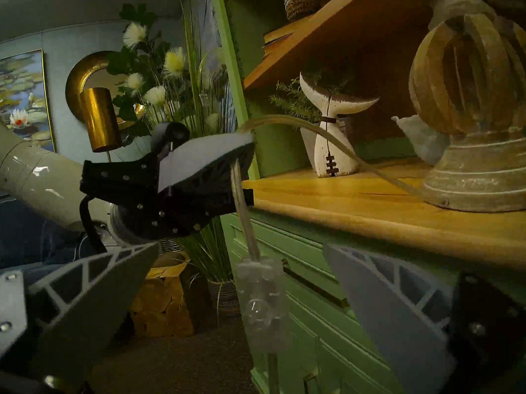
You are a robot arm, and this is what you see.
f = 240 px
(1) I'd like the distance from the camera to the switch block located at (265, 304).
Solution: About 4.9in
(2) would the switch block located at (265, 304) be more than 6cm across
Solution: No
